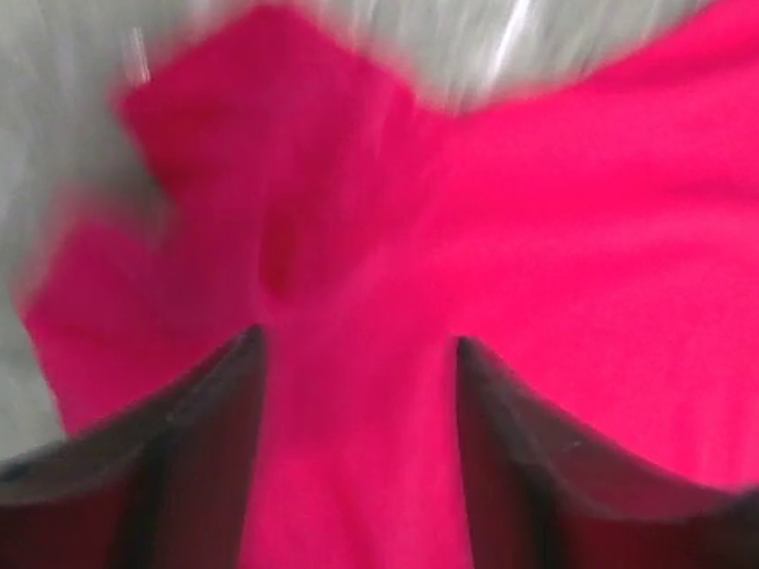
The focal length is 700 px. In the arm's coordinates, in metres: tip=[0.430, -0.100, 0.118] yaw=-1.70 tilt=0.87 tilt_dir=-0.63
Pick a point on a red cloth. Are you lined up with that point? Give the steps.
Red cloth: pixel (699, 239)
Spot straight below the gripper: (248, 290)
Gap right in the picture ≈ 0.232 m
Gap up in the picture ≈ 0.004 m
Picture right, in the arm's axes = (cos(yaw), sin(yaw)) = (cos(-1.70), sin(-1.70)) = (-0.129, -0.992)
Picture up, in the arm's axes = (-sin(yaw), cos(yaw)) = (0.992, -0.129)
Move = gap right * picture right + gap up * picture up = 0.232 * (-0.129, -0.992) + 0.004 * (0.992, -0.129) = (-0.026, -0.231) m
New position = tip + move = (0.430, -0.100) + (-0.026, -0.231) = (0.404, -0.331) m
Distance to move = sqrt((-0.026)^2 + (-0.231)^2) = 0.232 m
Lined up (within 0.02 m)? 0.232 >= 0.02, so no
